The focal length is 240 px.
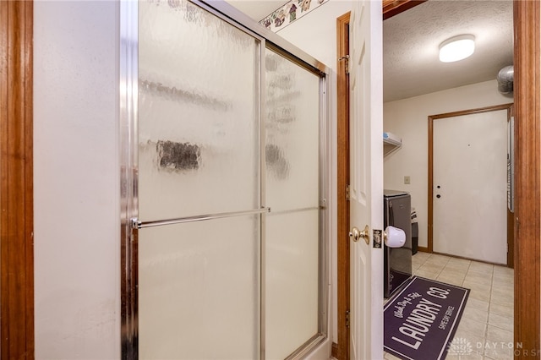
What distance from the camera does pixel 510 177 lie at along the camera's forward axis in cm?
300

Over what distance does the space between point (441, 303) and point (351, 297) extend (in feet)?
4.99

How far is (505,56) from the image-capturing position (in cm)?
258

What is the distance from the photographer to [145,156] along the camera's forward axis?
0.83 metres

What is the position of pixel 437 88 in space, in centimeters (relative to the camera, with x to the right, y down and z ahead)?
(245, -135, 352)

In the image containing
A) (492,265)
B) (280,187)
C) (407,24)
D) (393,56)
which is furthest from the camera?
(492,265)

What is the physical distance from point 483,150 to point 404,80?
57.1 inches

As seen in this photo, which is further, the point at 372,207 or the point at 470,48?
the point at 470,48

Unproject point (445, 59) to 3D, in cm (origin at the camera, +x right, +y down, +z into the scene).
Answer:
(178, -122, 244)

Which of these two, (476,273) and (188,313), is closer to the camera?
(188,313)

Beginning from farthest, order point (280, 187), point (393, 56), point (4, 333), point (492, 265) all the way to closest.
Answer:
1. point (492, 265)
2. point (393, 56)
3. point (280, 187)
4. point (4, 333)

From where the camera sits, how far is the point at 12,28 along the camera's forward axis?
587 mm

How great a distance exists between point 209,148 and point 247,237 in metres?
0.48

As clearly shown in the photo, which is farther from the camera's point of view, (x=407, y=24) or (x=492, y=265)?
(x=492, y=265)

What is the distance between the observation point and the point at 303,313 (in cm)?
154

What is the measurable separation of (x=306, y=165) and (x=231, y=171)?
0.61 metres

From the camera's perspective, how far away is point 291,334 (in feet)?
4.78

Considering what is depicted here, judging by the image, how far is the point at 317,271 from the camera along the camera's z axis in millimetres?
1641

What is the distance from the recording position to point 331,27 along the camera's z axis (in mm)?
1654

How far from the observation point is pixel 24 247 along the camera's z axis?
602 mm

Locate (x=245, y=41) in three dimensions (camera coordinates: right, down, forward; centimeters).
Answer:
(-12, -67, 116)

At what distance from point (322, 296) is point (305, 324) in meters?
0.21

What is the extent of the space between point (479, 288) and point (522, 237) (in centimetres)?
260
